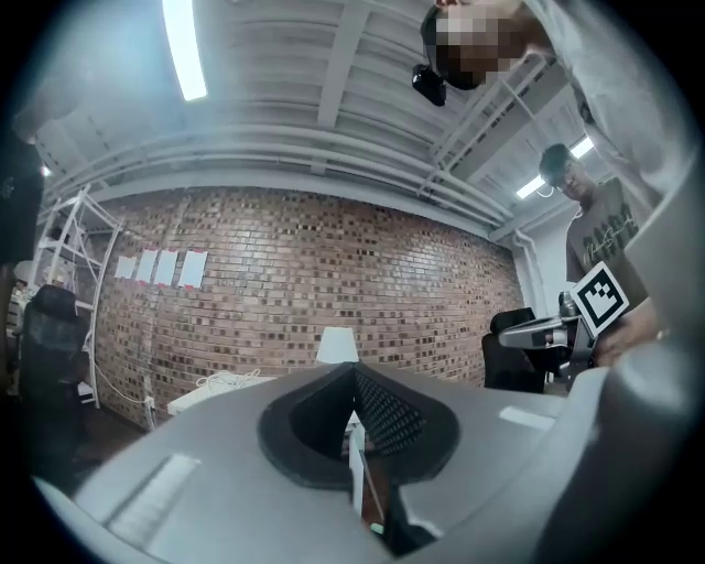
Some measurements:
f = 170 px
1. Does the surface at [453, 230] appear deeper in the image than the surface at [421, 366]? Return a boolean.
True
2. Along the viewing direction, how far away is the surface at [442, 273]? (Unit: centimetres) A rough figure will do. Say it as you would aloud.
One hundred sixty-six centimetres
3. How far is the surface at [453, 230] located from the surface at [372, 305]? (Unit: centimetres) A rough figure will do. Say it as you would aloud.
One hundred fifty-nine centimetres
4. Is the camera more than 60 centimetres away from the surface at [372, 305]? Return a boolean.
True
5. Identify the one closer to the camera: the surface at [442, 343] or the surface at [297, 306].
The surface at [297, 306]
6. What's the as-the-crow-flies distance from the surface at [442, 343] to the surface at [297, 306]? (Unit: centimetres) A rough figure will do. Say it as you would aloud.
One hundred thirty-six centimetres
